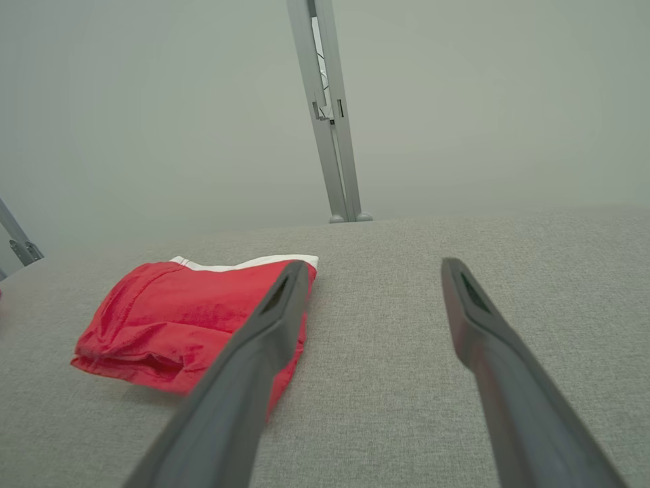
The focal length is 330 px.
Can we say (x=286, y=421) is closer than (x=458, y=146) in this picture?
Yes

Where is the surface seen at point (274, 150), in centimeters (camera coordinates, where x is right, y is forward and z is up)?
(-11.0, 76.9, 20.9)

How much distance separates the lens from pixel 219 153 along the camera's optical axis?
804mm

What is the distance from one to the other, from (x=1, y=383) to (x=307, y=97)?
0.63 m

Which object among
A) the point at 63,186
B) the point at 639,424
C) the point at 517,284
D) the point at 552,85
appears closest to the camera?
the point at 639,424

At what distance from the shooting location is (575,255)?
0.34 meters

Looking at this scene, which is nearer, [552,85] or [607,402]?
[607,402]

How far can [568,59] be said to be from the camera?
0.54 metres

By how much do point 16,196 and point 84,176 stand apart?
27.1cm

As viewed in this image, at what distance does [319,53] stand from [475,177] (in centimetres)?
40.8

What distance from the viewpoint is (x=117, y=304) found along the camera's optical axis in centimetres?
29.2

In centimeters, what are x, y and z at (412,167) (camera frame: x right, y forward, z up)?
(19.2, 71.7, 16.7)

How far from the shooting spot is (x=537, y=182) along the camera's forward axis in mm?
666

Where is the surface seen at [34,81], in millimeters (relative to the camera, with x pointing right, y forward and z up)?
(-664, 811, 372)

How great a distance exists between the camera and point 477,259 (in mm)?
360

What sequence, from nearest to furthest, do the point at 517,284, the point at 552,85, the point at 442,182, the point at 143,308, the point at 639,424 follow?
the point at 639,424 < the point at 143,308 < the point at 517,284 < the point at 552,85 < the point at 442,182

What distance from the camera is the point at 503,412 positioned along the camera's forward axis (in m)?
0.06

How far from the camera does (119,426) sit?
27.9cm

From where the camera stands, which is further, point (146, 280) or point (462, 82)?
point (462, 82)

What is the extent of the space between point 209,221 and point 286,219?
21.2 cm

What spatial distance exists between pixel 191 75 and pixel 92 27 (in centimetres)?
22.0

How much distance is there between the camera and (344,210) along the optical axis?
0.81 meters

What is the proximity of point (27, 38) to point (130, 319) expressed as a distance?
85.0cm
